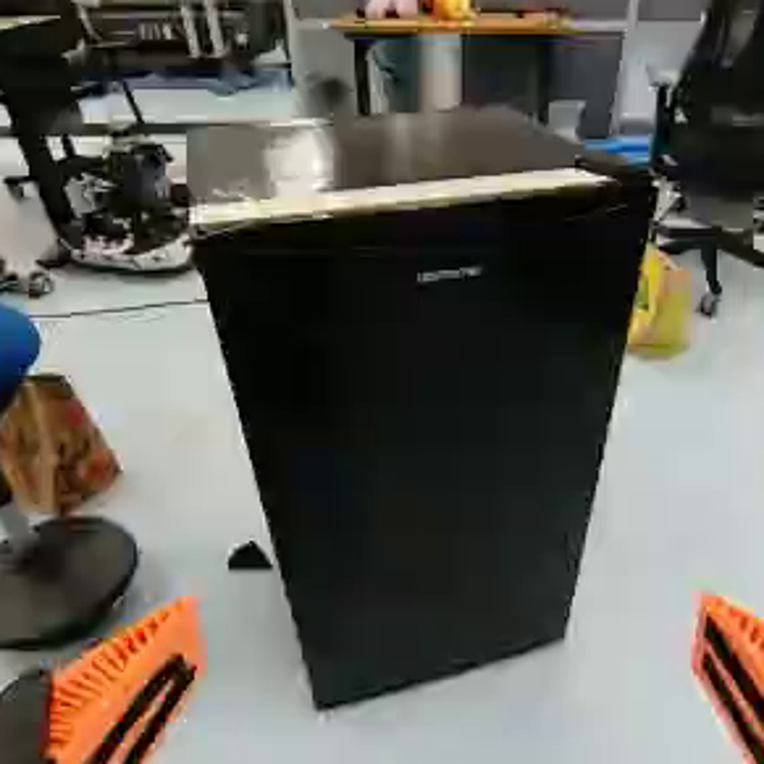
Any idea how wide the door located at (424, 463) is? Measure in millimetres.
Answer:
439 mm.
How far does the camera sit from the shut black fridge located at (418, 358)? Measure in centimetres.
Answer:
65.7 cm.
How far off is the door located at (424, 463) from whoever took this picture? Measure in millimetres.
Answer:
750 mm.
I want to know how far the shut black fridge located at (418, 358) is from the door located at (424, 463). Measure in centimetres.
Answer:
14.3 cm.
